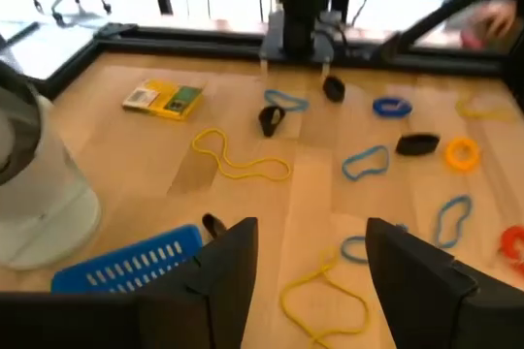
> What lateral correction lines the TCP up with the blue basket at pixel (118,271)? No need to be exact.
Left by 15 cm.
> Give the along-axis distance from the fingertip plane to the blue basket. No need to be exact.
~12 cm.
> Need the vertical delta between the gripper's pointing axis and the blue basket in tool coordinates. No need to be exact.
Down by 11 cm.
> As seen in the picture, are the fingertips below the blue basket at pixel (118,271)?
No.
